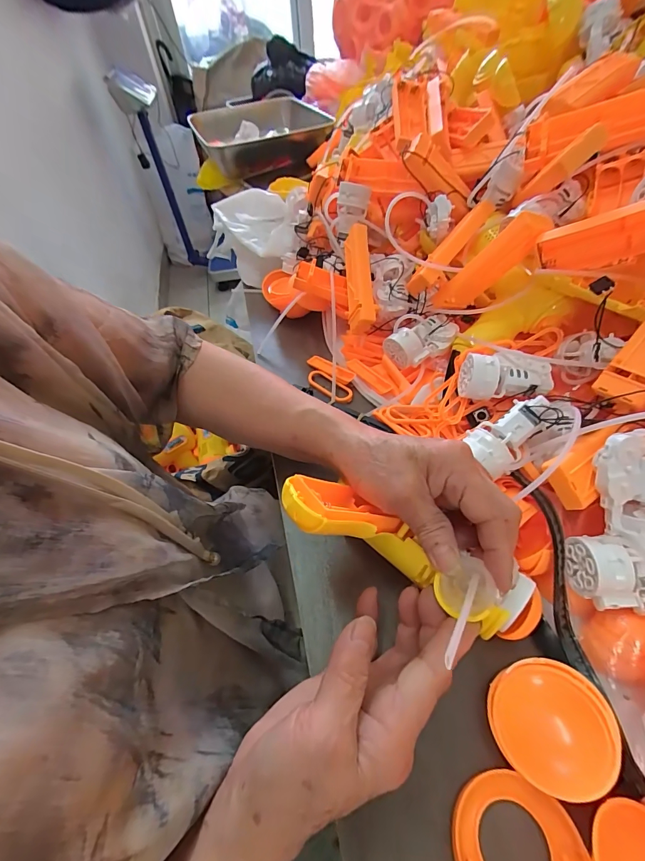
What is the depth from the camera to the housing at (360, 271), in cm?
38.8
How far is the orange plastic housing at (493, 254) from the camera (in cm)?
33.1
